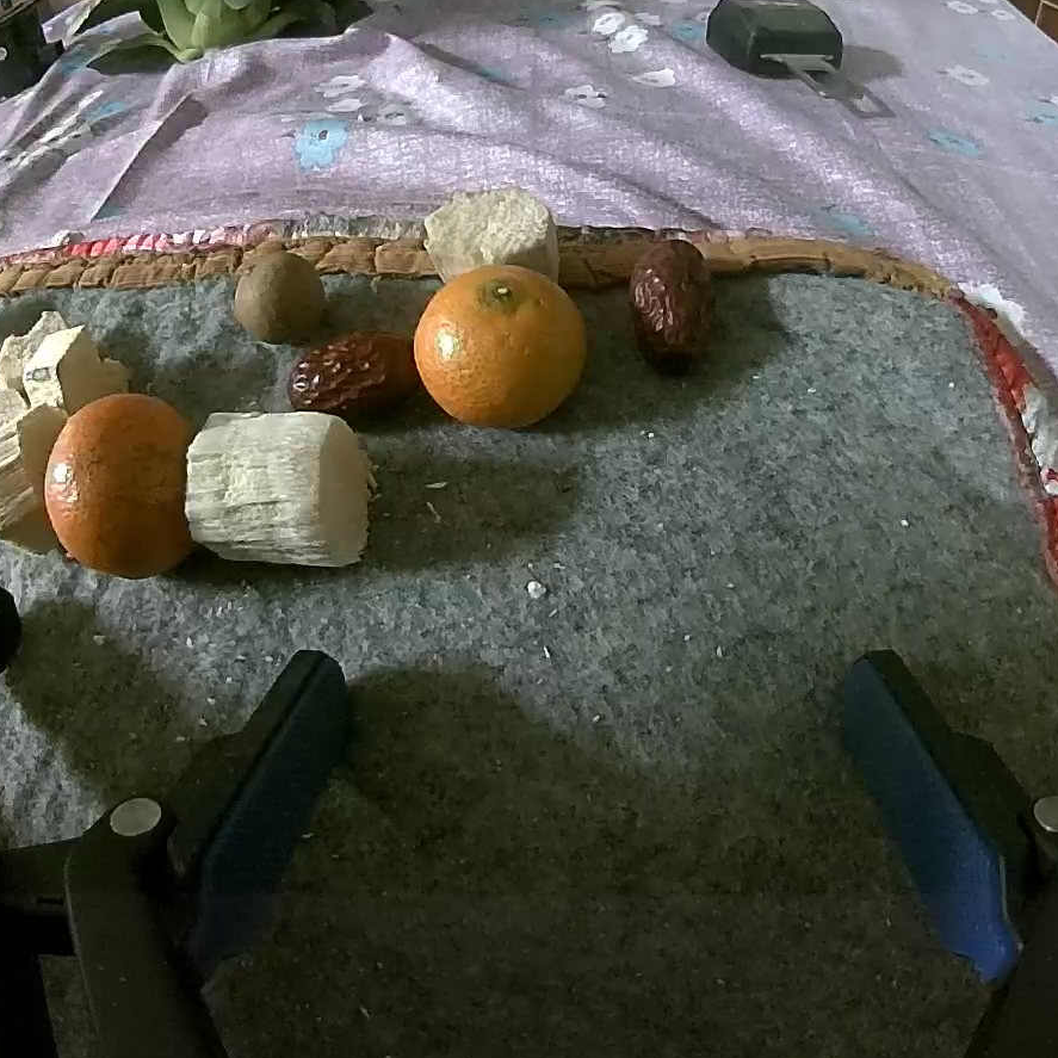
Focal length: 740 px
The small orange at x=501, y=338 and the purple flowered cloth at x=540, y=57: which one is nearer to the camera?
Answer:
The small orange is nearer.
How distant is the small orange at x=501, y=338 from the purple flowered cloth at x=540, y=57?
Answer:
Roughly 21.0 cm in a straight line.
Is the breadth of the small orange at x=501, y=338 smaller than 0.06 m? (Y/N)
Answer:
Y
